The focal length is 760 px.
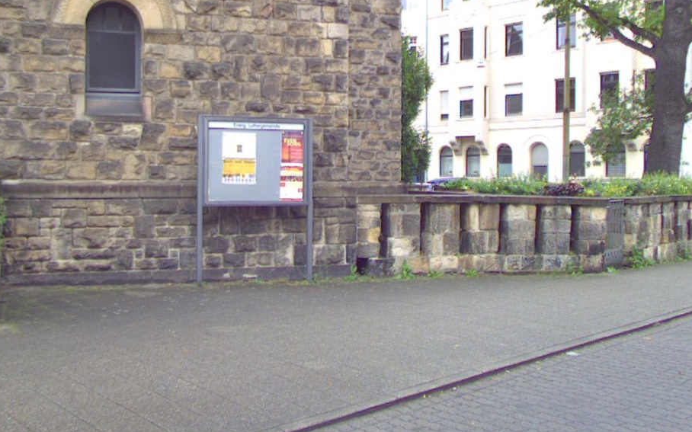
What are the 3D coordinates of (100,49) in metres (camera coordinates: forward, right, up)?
(10.40, -3.48, 2.27)

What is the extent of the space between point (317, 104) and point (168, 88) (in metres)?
1.97

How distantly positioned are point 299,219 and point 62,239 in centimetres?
295

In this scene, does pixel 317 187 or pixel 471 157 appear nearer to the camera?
pixel 317 187

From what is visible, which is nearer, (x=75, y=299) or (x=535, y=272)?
(x=75, y=299)

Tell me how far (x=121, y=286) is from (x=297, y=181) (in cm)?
246

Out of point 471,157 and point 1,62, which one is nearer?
point 1,62

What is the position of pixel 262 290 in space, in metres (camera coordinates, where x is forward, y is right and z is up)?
(8.58, -0.95, -0.81)

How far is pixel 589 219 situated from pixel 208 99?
229 inches

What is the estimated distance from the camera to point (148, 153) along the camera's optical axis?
906 centimetres

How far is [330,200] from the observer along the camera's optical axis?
9879 millimetres

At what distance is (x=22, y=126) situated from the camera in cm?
848

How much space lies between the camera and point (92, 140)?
8.78m

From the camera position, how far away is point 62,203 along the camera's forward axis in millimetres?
8607

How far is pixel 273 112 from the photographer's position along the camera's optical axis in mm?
9660

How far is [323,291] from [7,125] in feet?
13.5

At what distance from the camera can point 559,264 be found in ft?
36.9

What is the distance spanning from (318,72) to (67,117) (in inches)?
127

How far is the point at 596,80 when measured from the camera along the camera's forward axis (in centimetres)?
4346

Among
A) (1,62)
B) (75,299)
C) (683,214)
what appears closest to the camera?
(75,299)

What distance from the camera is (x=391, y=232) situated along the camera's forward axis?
1022cm

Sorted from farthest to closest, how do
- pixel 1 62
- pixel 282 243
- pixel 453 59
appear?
pixel 453 59 > pixel 282 243 > pixel 1 62

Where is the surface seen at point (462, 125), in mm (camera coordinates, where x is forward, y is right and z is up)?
(49550, 7407, 5656)
